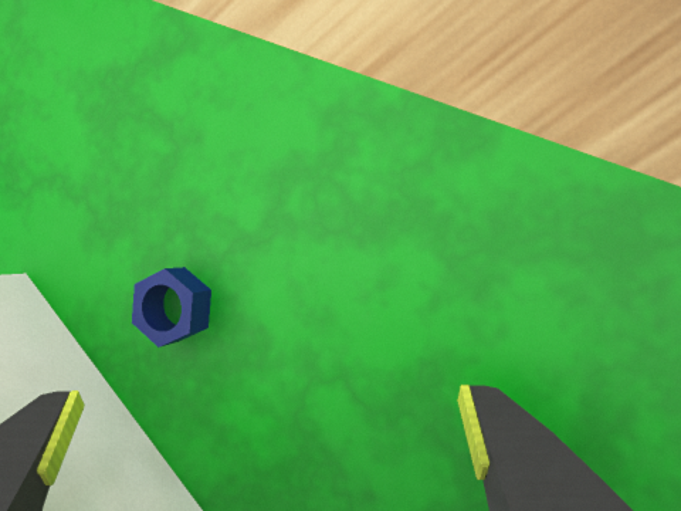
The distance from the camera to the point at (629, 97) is 0.107 m.
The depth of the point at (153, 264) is 0.139 m.
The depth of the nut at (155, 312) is 0.134 m.
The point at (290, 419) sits 0.128 m from the camera.
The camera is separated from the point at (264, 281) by 0.130 m.
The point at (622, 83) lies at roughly 0.107 m from the camera.
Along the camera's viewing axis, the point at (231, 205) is 0.132 m out.
